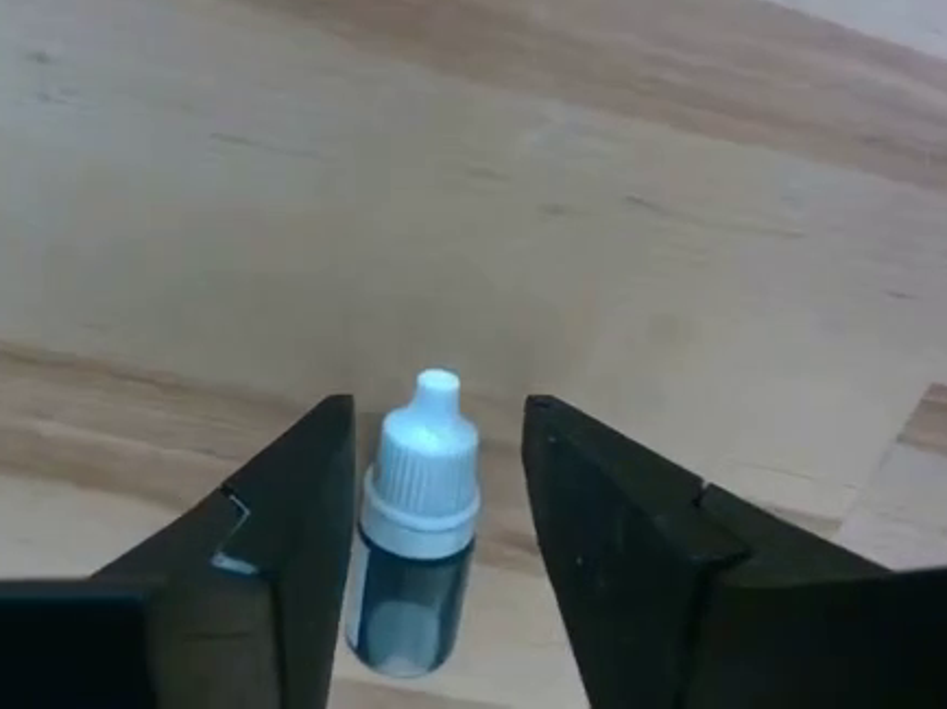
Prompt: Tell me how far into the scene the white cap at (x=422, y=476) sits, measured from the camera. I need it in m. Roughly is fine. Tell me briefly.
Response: From where the picture was taken, the white cap at (x=422, y=476) is about 0.10 m away.

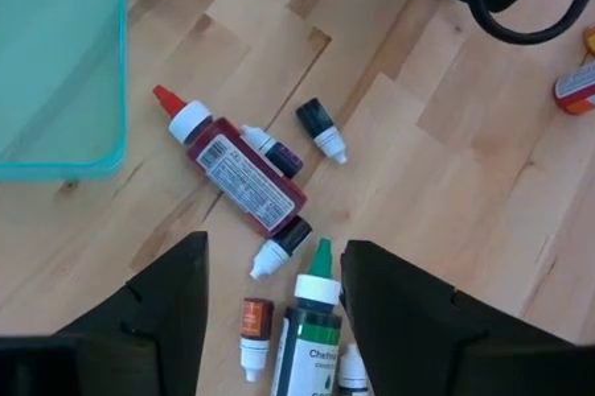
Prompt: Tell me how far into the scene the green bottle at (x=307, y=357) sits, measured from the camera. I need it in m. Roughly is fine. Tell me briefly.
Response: From where the picture was taken, the green bottle at (x=307, y=357) is about 0.24 m away.

